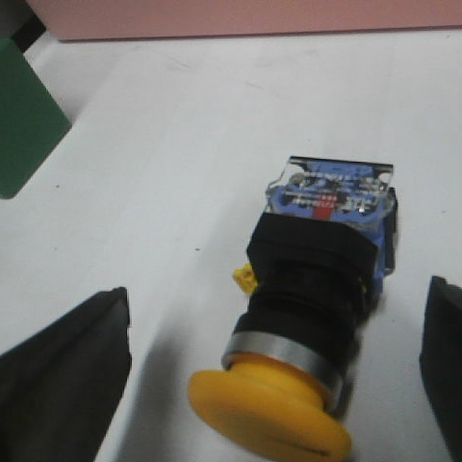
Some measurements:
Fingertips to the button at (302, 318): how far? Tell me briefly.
Measured at the fingertips, my distance to the button at (302, 318) is 1.5 centimeters.
